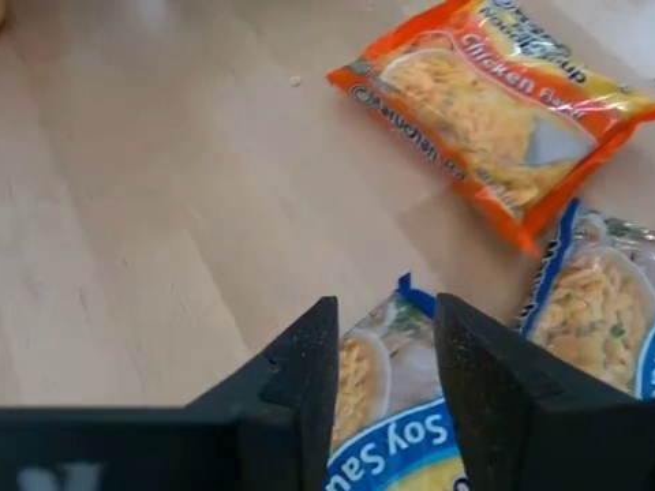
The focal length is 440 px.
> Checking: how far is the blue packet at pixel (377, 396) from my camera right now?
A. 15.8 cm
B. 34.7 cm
A
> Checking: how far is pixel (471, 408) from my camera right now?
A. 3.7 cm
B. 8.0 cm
B
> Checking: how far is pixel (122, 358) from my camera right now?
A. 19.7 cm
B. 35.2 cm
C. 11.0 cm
A
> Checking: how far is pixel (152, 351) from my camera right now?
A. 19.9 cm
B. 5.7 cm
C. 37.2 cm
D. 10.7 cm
A
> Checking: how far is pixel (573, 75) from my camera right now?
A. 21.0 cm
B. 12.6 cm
A
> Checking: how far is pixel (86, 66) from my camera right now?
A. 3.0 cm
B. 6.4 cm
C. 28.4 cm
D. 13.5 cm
C
